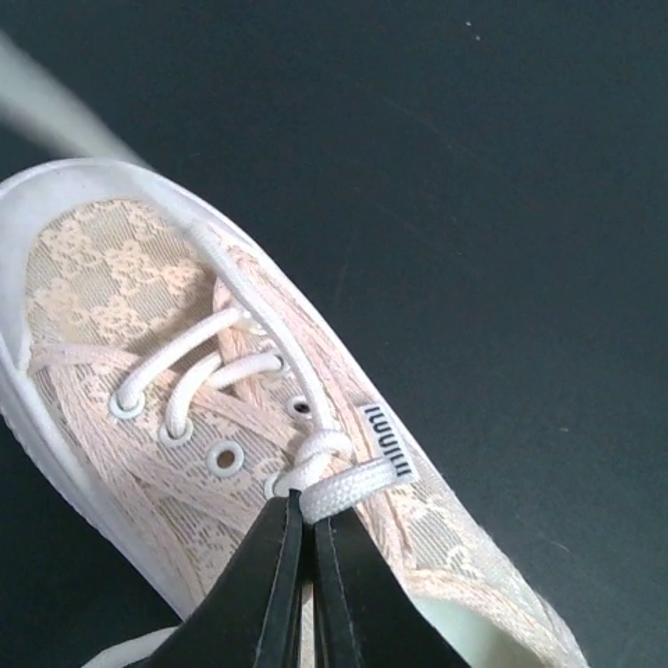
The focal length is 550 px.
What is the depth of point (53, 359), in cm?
13.8
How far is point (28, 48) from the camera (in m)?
0.256
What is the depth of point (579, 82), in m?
0.347
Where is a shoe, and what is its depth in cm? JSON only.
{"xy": [160, 369], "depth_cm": 14.1}
